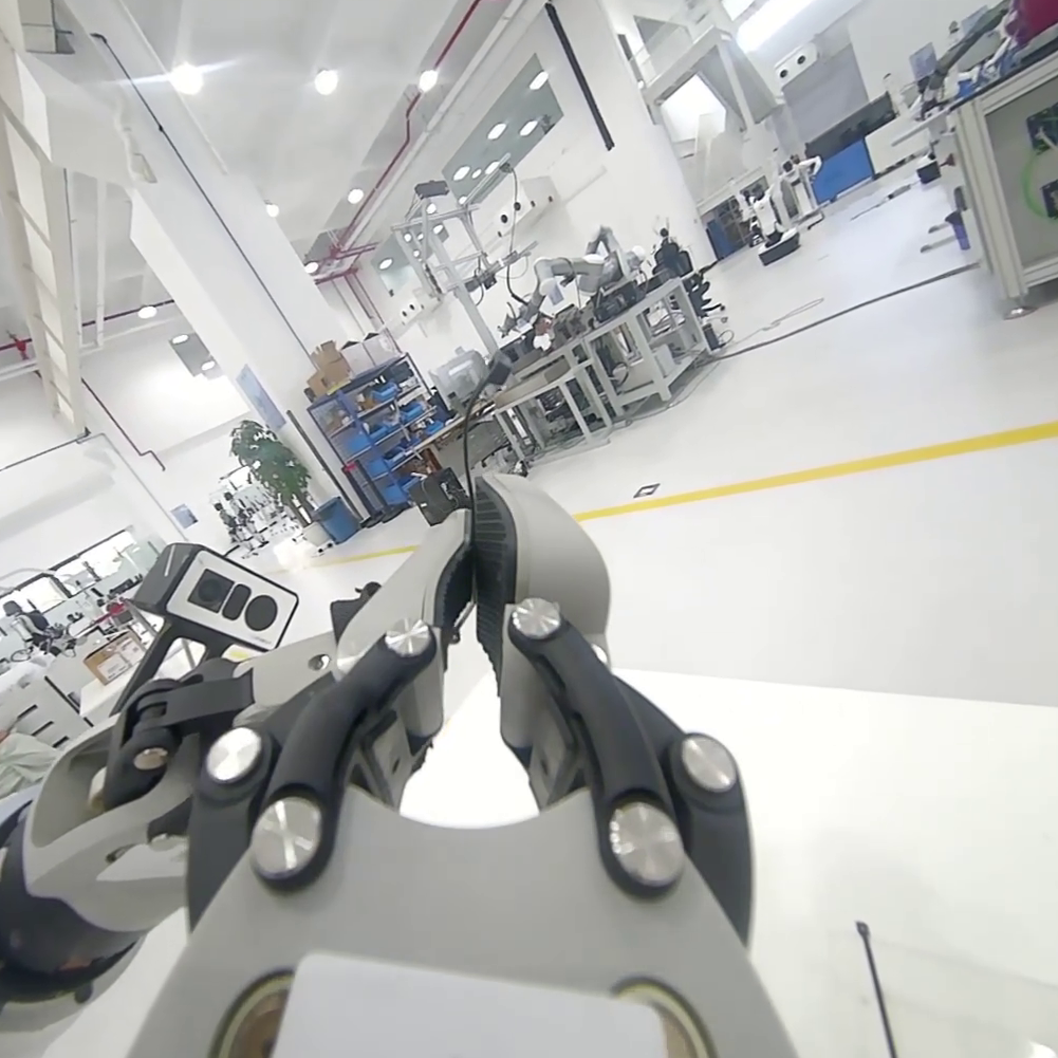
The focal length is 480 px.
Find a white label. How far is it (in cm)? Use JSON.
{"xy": [471, 1027], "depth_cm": 4.2}
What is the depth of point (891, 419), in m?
1.901
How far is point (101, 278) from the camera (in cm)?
531.2
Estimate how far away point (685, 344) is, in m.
3.985
